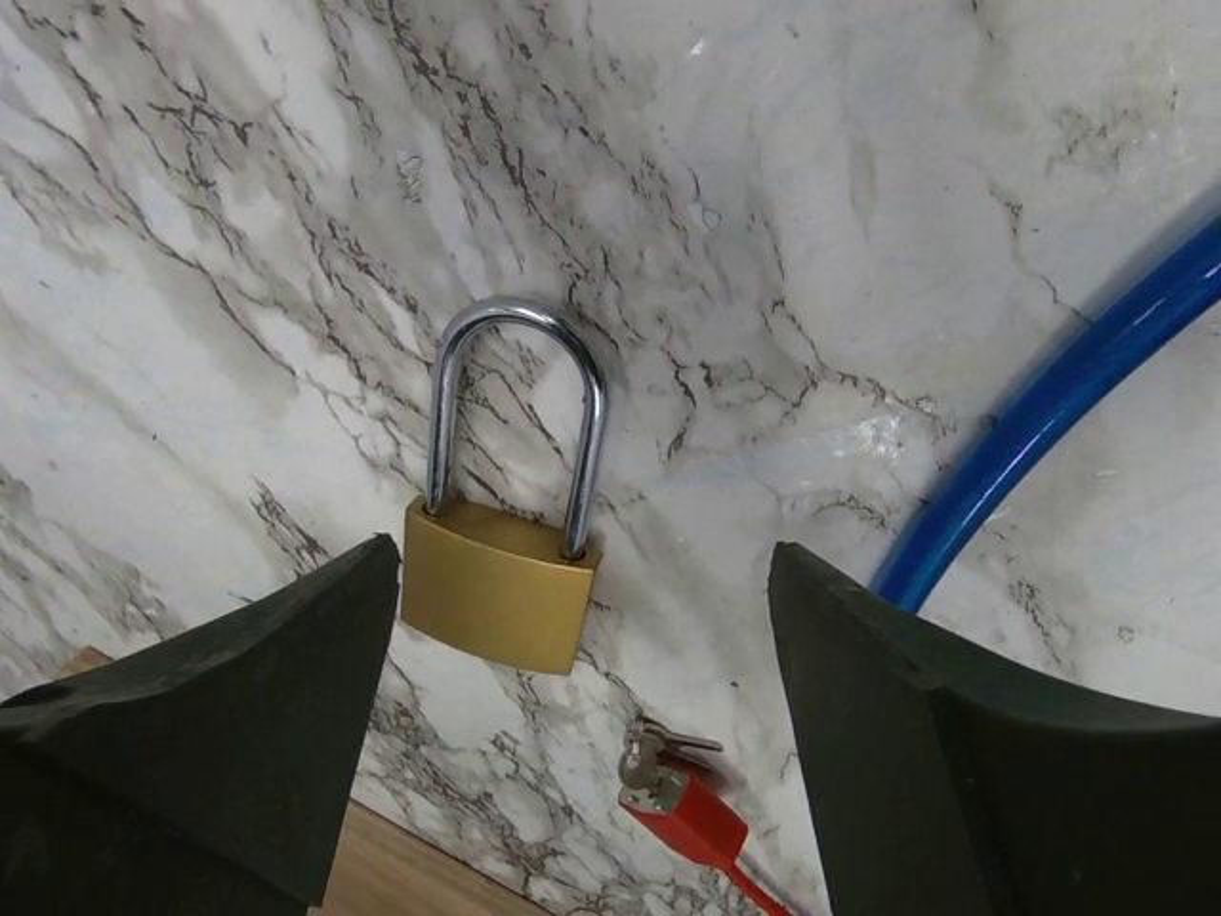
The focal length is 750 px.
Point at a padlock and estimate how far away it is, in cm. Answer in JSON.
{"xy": [498, 582], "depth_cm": 21.2}
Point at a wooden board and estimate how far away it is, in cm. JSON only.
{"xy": [395, 878], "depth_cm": 32.6}
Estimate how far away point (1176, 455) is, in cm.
16.7
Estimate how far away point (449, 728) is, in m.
0.28
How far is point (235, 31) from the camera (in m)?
0.16
